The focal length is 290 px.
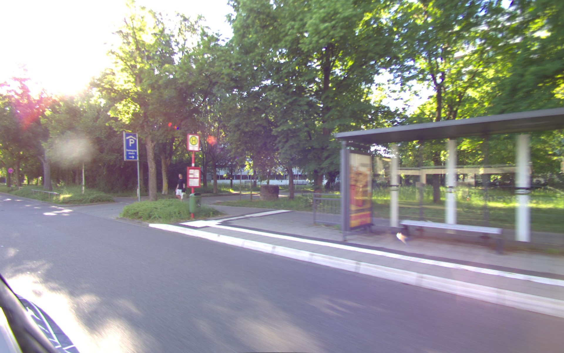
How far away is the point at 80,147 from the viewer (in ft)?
63.7

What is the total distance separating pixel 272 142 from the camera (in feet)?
50.5

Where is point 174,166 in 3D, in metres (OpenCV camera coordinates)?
(-13.17, -1.08, 37.33)

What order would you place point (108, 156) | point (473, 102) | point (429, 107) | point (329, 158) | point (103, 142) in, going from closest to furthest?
point (329, 158)
point (429, 107)
point (108, 156)
point (473, 102)
point (103, 142)

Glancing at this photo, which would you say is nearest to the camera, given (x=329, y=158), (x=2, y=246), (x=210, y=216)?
(x=2, y=246)

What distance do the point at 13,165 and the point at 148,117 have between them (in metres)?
47.8

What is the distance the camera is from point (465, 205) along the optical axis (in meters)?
14.5

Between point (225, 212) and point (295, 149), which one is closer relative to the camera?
point (295, 149)

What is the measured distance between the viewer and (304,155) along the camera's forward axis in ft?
51.4

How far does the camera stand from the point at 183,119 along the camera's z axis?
13.1 m

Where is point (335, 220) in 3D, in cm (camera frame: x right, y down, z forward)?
(199, 151, 1006)

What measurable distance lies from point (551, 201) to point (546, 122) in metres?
14.5

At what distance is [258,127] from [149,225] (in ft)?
19.5

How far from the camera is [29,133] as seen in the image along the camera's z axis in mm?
25634

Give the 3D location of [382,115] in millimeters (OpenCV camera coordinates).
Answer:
(5020, -2799, 13998)

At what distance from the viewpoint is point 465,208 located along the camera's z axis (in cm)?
1359

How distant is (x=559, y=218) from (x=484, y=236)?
5.83 m

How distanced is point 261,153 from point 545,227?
12907mm

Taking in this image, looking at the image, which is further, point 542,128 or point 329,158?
point 329,158

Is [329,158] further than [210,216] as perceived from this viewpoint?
Yes

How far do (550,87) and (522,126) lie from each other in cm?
325

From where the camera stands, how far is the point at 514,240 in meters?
6.59

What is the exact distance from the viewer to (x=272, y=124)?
15.5 meters
